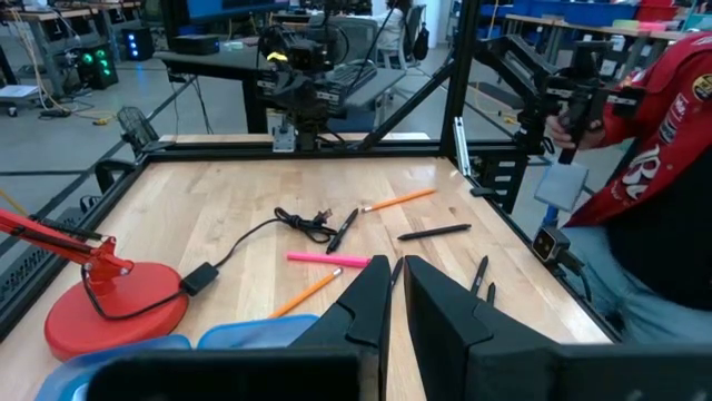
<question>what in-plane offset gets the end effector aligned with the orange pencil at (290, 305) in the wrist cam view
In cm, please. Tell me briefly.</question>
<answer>You'd go 10.2 centimeters to the left and 23.7 centimeters down.</answer>
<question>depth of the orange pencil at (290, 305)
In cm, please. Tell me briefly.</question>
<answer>48.2 centimeters.</answer>
